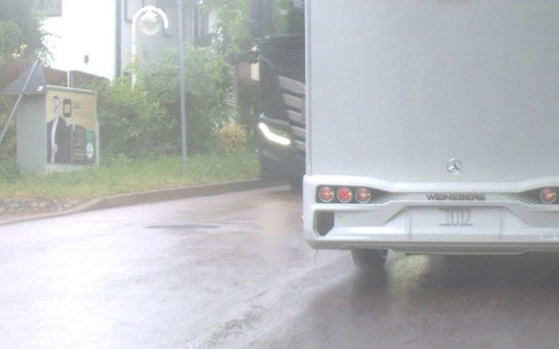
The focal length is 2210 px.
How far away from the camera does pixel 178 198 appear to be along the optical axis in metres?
27.4

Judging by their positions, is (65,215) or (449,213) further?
(65,215)

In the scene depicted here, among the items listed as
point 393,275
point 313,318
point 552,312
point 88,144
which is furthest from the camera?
point 88,144

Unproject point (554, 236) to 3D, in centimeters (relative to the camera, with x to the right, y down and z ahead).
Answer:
(189, 42, 1525)

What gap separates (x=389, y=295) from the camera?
15463 mm

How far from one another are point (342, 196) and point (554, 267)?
1.54m

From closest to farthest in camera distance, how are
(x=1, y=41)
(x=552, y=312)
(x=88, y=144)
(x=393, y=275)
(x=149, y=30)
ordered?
(x=552, y=312)
(x=393, y=275)
(x=88, y=144)
(x=1, y=41)
(x=149, y=30)

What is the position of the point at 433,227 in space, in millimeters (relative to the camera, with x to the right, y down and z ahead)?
(1073, 368, 15443)

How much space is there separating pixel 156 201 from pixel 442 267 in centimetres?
1195

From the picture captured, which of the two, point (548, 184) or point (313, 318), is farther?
point (548, 184)

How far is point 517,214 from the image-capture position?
1530cm

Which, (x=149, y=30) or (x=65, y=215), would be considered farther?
(x=149, y=30)

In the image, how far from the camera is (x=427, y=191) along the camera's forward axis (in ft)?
50.6

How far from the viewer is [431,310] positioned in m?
15.3

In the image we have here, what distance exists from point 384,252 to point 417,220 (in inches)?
12.8

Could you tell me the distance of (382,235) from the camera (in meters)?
15.5

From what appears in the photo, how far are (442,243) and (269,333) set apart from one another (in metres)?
2.43

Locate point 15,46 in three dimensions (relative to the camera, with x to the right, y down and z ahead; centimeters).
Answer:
(-470, -226, 3928)

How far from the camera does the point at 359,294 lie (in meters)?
15.5

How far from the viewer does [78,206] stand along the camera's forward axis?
2516cm

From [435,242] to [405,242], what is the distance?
21 cm

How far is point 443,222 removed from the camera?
15.4 metres

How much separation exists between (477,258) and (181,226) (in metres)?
7.74
